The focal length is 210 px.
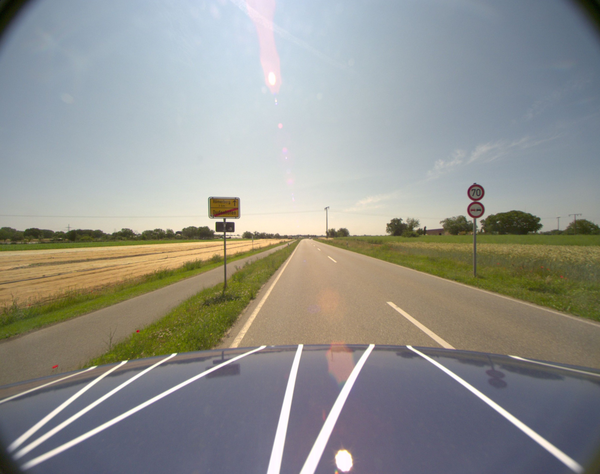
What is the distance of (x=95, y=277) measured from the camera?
566 inches

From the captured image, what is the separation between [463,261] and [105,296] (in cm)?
1584

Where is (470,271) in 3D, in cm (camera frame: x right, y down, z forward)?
(736, 141, 917)

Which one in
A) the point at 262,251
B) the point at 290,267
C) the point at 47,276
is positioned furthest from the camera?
the point at 262,251

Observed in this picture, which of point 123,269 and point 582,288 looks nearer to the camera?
point 582,288

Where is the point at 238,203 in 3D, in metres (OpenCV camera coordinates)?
(-1.95, -1.10, 6.57)

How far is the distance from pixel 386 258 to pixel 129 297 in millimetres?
13943

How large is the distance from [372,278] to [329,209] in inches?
2527

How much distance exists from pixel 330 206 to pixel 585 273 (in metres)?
65.3

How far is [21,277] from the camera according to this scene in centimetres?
1569

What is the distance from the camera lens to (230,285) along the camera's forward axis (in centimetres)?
810

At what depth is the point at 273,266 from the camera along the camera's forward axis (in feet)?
33.7

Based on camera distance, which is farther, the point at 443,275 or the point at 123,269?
the point at 123,269

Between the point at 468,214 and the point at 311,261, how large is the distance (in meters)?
8.77

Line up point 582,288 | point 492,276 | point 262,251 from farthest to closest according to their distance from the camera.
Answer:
1. point 262,251
2. point 492,276
3. point 582,288

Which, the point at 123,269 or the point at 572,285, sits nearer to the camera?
the point at 572,285

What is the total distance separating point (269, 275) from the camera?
28.9ft

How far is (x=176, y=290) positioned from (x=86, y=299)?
261cm

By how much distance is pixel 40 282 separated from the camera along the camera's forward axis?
12927 millimetres

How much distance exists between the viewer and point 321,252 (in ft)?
68.9

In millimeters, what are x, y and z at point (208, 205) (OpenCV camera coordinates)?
(-2853, -1028, 6501)

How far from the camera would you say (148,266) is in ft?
63.9

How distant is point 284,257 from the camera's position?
52.5 ft
